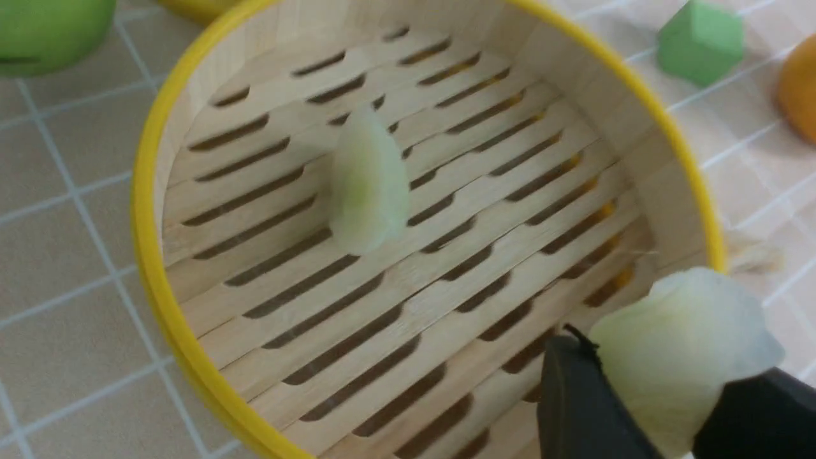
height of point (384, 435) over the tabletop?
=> 3.3cm
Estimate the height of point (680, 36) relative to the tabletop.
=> 1.9cm
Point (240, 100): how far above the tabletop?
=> 3.2cm
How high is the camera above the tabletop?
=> 23.7cm
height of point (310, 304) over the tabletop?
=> 3.1cm
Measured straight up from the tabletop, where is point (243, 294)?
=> 3.0cm
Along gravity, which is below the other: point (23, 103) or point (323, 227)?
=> Point (23, 103)
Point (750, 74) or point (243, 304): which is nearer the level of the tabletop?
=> Point (750, 74)
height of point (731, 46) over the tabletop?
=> 3.0cm
